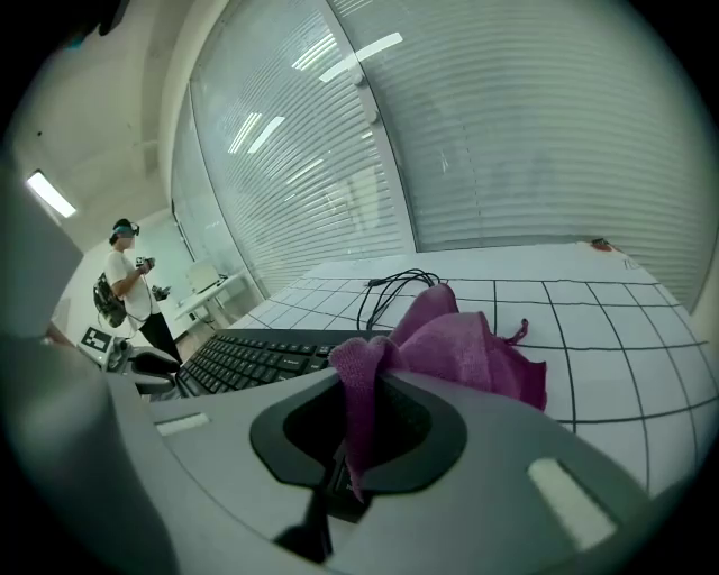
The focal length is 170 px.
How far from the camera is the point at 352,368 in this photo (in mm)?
81

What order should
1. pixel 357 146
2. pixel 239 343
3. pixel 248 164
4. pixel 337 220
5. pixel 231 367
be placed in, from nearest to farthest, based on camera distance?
pixel 231 367 < pixel 239 343 < pixel 357 146 < pixel 337 220 < pixel 248 164

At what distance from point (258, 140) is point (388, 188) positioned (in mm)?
564

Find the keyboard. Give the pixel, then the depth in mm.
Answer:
(253, 359), 179 mm

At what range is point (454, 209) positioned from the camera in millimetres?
327

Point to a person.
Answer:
(129, 281)

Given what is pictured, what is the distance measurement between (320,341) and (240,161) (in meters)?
0.892

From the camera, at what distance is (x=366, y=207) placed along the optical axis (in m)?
0.429

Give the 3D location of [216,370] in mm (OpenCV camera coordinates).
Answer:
(-195, 120, 179)

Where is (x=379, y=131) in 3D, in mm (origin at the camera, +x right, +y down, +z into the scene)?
(48, -332, 297)

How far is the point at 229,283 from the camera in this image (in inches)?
48.22

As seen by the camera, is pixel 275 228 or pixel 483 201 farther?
pixel 275 228

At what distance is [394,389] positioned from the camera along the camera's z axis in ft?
0.240

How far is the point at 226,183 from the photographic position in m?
0.731

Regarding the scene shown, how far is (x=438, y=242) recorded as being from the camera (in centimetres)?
38.5

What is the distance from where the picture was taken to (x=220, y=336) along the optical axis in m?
0.262

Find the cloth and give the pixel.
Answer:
(449,343)

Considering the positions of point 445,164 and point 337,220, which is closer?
point 445,164

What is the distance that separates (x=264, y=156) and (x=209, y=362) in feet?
2.268

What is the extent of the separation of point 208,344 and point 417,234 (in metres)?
0.518
